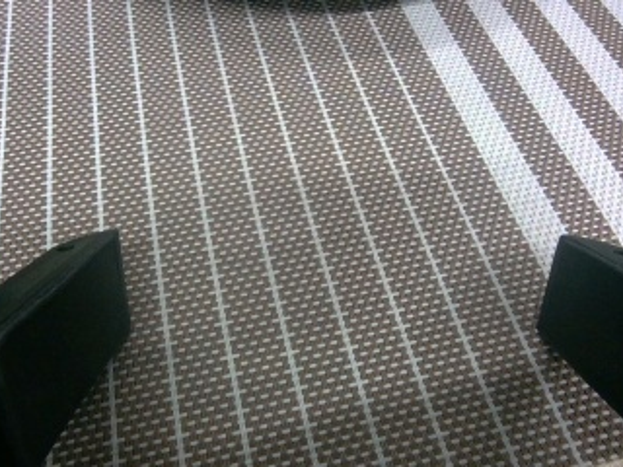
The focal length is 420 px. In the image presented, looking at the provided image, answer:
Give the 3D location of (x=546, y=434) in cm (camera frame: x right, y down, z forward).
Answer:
(4.8, 4.1, 8.7)

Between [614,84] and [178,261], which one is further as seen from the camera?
[614,84]

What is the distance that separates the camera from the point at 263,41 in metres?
0.13

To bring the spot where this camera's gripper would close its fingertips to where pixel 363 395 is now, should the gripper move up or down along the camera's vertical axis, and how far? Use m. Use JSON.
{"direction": "down", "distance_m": 0.026}

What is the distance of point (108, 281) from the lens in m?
0.08

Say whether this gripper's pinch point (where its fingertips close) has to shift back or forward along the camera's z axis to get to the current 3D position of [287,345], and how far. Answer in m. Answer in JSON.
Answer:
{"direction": "back", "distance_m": 0.022}

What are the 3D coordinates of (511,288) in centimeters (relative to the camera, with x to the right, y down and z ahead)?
(4.7, 1.3, 10.1)

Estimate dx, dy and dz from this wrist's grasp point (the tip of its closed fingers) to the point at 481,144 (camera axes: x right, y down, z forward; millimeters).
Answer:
(42, -32, 5)

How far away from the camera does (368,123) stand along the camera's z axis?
120 mm

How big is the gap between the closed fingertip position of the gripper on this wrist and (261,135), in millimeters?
40

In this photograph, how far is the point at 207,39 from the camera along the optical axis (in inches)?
5.23

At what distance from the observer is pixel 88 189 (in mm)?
107

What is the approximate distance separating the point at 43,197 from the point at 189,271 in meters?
0.04

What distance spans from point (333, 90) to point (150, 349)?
0.09m

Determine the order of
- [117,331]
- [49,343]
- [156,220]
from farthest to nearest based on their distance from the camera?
[156,220], [117,331], [49,343]

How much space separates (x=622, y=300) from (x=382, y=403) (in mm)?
47

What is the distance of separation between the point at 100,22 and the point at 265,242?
0.10 meters

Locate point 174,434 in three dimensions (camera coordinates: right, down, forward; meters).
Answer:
(-0.028, 0.040, 0.083)

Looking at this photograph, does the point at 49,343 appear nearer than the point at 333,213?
Yes

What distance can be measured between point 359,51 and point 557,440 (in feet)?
0.38

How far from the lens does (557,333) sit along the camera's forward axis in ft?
0.28

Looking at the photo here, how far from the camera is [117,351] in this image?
0.09m

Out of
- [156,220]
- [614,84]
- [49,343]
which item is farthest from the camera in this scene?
[614,84]

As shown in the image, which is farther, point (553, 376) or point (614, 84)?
point (614, 84)

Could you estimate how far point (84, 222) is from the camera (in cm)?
10.3

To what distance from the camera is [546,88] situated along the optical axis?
0.13 m

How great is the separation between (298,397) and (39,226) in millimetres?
76
